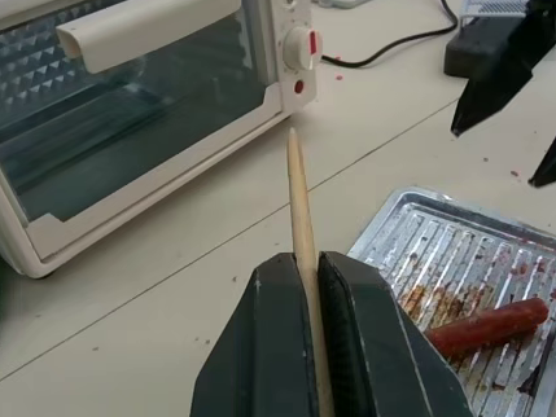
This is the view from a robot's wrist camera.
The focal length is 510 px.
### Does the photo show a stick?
Yes.

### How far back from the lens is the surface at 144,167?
14.8 in.

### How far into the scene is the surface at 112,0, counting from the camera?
12.3 in.

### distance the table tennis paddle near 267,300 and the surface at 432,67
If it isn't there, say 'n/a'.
n/a

